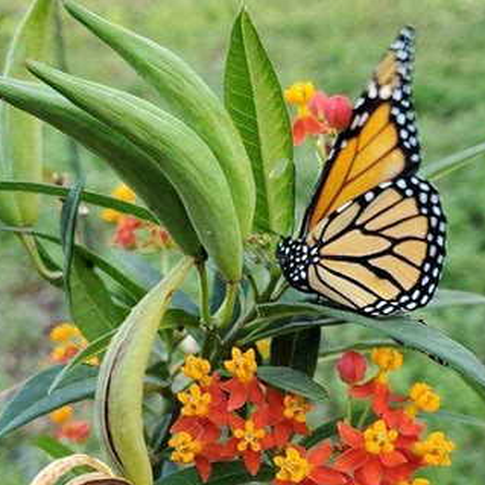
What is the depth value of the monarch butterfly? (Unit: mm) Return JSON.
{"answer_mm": 348}
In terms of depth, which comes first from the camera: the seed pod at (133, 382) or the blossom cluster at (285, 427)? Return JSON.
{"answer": "seed pod"}
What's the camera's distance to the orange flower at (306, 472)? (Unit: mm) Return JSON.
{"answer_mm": 328}
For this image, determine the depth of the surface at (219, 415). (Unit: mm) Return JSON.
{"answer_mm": 323}
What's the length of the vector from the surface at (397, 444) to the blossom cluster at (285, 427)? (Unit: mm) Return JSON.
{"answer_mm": 26}
